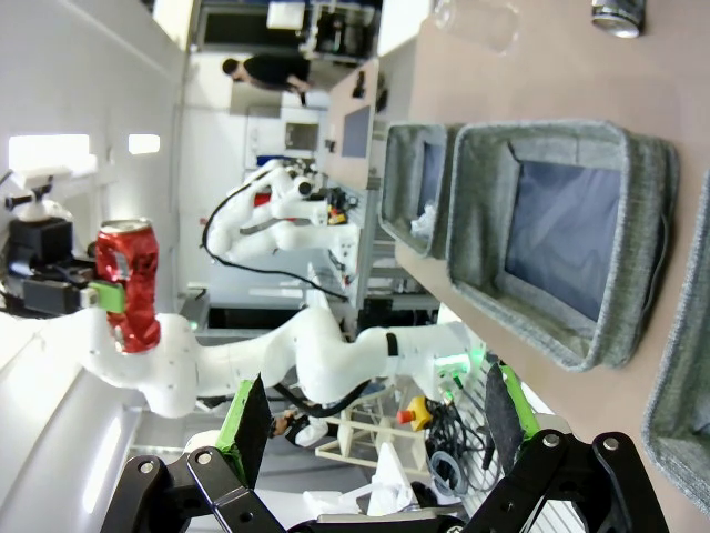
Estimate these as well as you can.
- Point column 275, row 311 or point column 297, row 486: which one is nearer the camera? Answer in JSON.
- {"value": "point column 297, row 486"}
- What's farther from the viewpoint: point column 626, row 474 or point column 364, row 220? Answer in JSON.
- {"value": "point column 364, row 220"}
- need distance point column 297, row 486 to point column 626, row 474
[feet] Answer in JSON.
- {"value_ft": 11.8}
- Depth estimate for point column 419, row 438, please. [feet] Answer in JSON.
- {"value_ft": 7.7}
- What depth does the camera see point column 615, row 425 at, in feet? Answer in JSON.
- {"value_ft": 1.1}
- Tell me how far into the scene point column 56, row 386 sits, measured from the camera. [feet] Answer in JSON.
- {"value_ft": 7.1}
